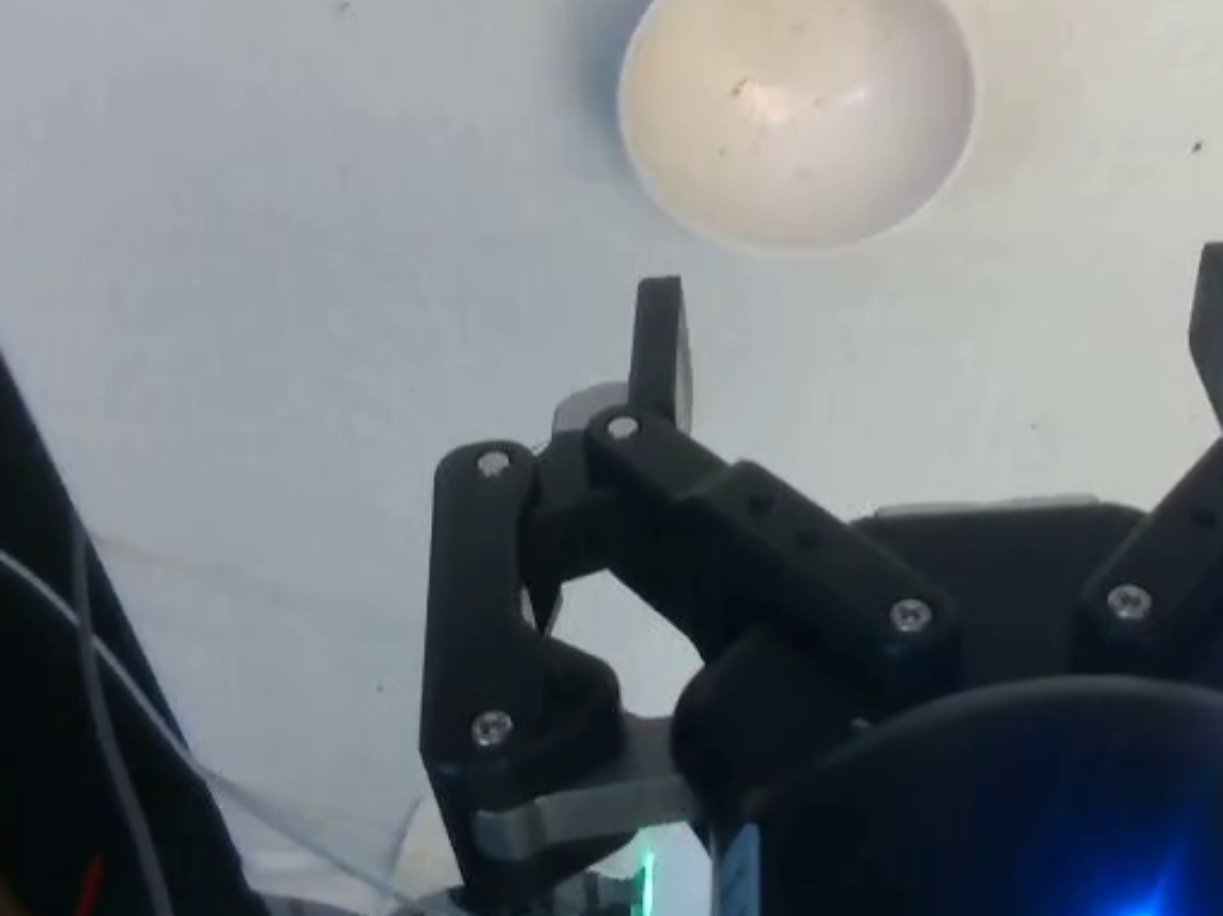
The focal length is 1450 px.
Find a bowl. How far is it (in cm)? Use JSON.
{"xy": [799, 85], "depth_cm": 53.0}
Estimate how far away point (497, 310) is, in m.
0.614
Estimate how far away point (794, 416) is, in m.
0.654
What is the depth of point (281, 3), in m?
0.517
